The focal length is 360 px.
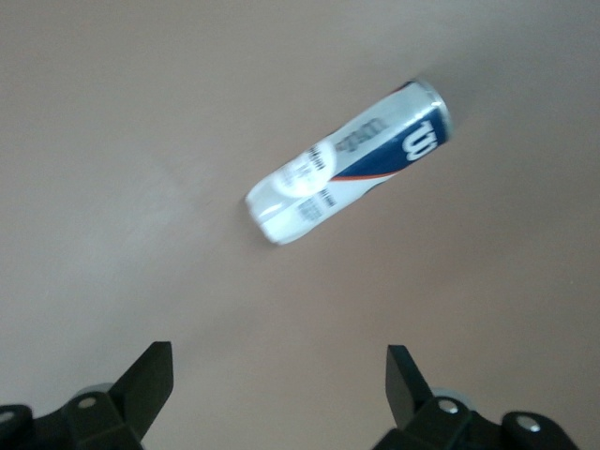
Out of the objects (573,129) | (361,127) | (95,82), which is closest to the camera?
(361,127)

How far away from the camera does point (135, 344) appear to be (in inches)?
18.79

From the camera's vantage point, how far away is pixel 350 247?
452mm

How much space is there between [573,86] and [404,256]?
0.270 metres

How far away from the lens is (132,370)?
0.124m

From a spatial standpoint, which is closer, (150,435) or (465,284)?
(465,284)

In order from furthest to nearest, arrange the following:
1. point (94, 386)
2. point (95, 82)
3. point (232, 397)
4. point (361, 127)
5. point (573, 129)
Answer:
point (232, 397) → point (94, 386) → point (573, 129) → point (95, 82) → point (361, 127)

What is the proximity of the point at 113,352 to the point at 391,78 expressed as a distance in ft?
1.604

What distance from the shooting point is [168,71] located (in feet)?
1.293

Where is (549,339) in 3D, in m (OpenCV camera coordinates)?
(0.338, 0.152, 0.493)

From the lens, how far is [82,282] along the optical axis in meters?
0.453

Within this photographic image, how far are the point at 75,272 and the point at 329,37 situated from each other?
1.349 feet

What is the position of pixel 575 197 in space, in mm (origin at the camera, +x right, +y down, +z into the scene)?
(335, -39, 443)

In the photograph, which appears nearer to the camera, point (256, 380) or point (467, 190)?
point (467, 190)

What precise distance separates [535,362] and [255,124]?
494mm

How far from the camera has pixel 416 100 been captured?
1.131 feet

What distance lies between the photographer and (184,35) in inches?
15.17

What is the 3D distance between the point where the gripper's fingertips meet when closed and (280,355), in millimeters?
342

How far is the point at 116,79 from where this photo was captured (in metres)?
0.395

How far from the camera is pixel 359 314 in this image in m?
0.475

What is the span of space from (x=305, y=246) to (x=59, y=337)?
0.345 metres

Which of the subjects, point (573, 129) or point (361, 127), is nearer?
point (361, 127)

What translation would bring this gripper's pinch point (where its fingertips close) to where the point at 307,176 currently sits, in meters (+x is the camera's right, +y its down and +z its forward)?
(0.015, -0.114, 0.194)

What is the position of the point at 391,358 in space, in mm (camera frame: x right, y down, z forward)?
(35, 51, 143)

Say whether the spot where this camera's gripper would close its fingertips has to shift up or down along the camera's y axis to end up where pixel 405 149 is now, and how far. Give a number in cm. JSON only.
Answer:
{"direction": "up", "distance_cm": 14.0}

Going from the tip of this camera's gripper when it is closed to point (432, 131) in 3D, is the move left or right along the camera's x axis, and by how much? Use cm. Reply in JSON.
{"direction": "right", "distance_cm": 13.6}

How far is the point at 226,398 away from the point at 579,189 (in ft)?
1.746
